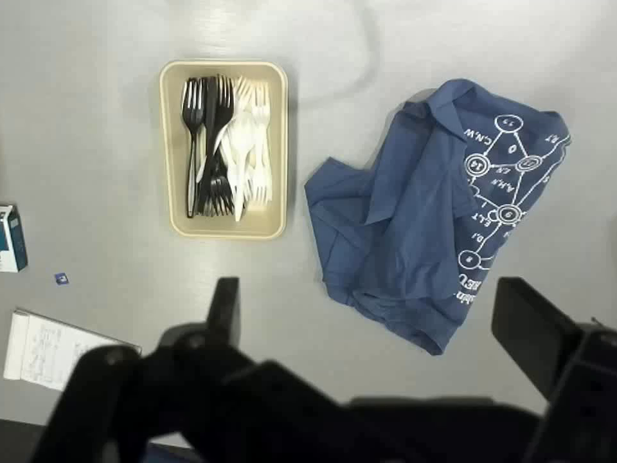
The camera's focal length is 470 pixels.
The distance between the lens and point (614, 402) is 9.1 cm.
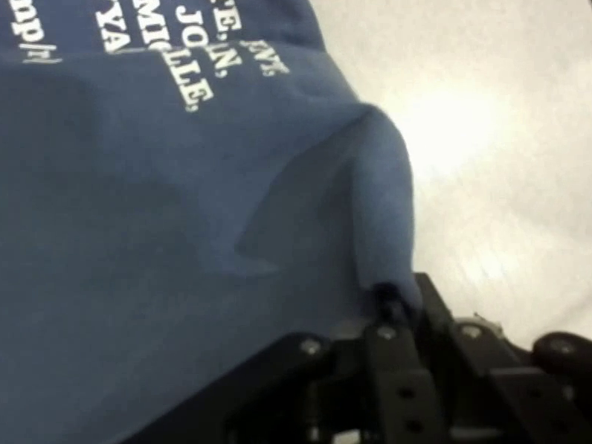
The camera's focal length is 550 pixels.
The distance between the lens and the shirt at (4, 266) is 19.2 cm.
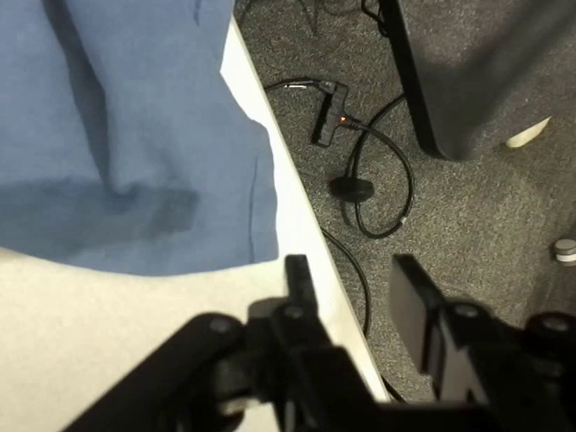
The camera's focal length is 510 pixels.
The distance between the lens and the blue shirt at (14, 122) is 23.4 cm.
